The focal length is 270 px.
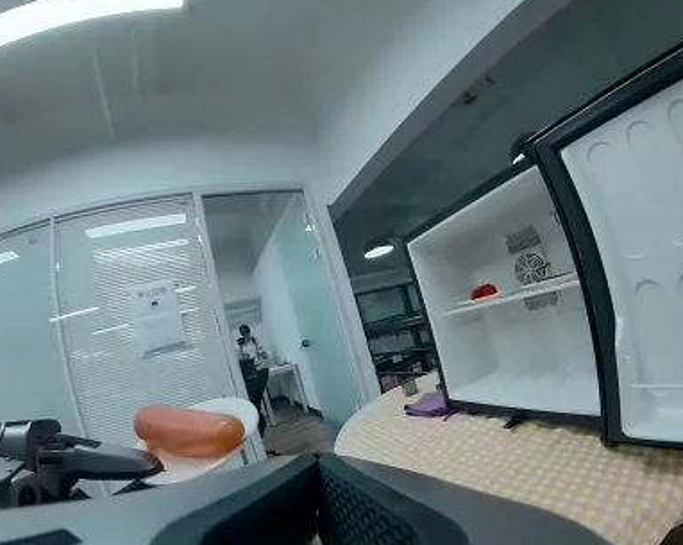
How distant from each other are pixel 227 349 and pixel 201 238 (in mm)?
760

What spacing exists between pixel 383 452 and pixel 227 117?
2510mm

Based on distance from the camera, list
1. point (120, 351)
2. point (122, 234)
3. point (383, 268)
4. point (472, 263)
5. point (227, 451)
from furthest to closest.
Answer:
point (383, 268) → point (122, 234) → point (120, 351) → point (472, 263) → point (227, 451)

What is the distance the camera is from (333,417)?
7.585ft

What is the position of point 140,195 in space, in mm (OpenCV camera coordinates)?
(-1336, -579, 1578)

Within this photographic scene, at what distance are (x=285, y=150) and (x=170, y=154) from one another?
2.917 ft

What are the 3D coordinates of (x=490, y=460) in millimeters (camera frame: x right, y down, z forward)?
(250, 288, 340)

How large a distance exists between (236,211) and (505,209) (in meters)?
2.13

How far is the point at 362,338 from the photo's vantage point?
2015 mm

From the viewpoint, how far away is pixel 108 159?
1567 millimetres

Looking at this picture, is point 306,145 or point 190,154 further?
point 306,145

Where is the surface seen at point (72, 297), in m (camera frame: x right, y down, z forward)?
(-1.620, 0.067, 1.203)

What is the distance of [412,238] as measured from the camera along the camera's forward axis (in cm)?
61.0

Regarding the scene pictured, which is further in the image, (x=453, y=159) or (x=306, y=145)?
(x=453, y=159)

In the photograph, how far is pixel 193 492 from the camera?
5.9 centimetres

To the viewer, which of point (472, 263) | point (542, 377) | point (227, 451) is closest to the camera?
point (227, 451)

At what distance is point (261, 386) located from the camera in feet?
6.28

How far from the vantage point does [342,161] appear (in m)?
2.01

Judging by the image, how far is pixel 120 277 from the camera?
4.530ft

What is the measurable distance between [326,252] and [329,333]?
64.9cm

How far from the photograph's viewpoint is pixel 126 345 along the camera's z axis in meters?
1.27

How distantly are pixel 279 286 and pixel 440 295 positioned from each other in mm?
2514

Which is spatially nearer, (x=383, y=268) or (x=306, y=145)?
(x=306, y=145)
